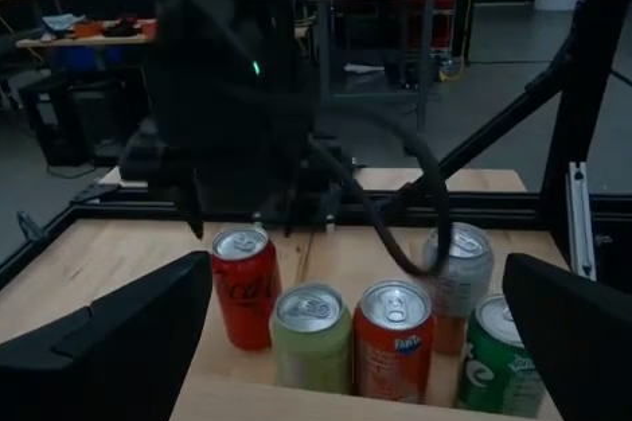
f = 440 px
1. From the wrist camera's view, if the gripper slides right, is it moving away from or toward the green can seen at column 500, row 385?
toward
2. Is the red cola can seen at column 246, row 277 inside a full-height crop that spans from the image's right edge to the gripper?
no
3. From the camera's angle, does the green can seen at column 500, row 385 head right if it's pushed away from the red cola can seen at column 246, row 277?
yes
